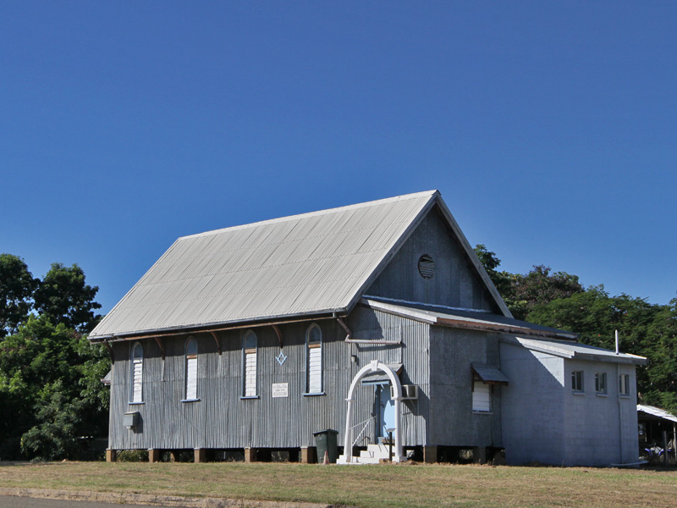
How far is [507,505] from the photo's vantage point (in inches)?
654

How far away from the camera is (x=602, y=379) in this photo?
1244 inches

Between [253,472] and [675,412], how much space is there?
21498 mm

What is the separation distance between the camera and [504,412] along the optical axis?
103 ft

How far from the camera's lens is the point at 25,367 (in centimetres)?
5175

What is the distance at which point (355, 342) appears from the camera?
30.5 m

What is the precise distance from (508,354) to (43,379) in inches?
1153

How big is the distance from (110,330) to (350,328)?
40.6 feet

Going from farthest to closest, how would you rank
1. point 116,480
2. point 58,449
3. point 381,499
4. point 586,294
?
1. point 586,294
2. point 58,449
3. point 116,480
4. point 381,499

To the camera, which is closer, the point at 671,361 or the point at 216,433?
the point at 216,433

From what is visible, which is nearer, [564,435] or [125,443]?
[564,435]

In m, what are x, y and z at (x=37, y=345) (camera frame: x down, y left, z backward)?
(5.06, 16.73, -53.41)

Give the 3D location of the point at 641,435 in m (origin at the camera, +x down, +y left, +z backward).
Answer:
(7.86, -13.09, -41.56)

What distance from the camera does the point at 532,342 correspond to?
100 feet

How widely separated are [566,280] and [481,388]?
161 ft

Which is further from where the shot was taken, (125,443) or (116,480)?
(125,443)

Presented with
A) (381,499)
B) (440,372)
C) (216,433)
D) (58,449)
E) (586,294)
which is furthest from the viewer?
(586,294)

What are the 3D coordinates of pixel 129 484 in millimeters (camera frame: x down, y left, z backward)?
(5144, 4653, -21422)

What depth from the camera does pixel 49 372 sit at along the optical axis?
168 ft

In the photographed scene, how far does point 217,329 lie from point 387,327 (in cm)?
735

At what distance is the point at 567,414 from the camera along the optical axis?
29.8 m

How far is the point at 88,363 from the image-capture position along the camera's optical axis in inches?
1891

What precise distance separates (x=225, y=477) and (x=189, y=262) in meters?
18.4
